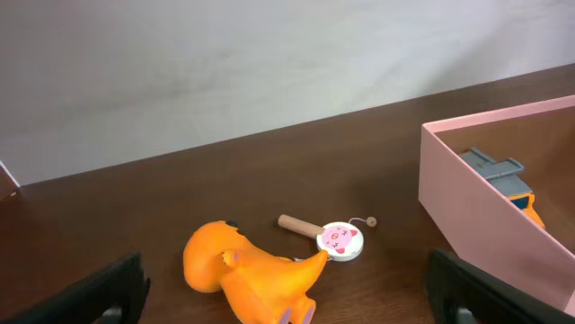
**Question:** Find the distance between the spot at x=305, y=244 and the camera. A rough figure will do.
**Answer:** 33 cm

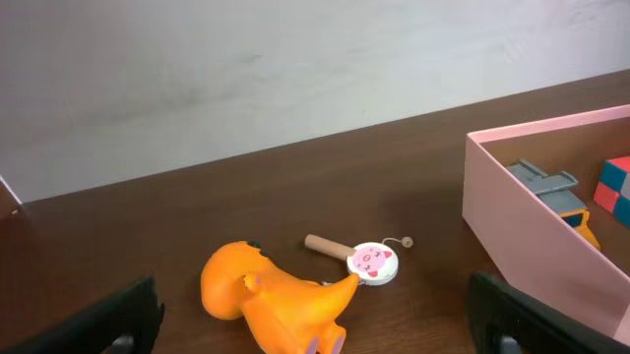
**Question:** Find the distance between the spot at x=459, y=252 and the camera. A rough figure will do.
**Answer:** 32 cm

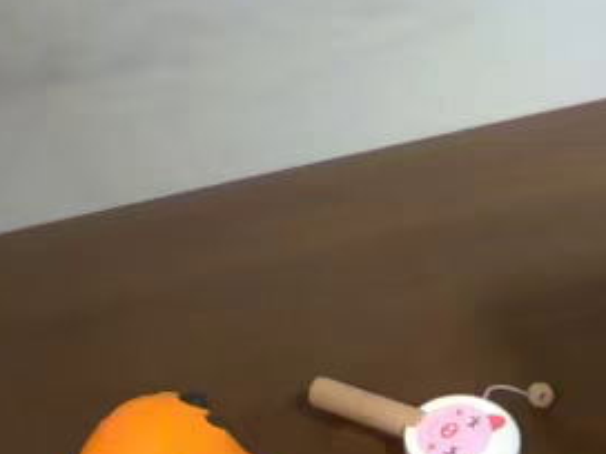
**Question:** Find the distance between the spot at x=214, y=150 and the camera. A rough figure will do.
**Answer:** 62 cm

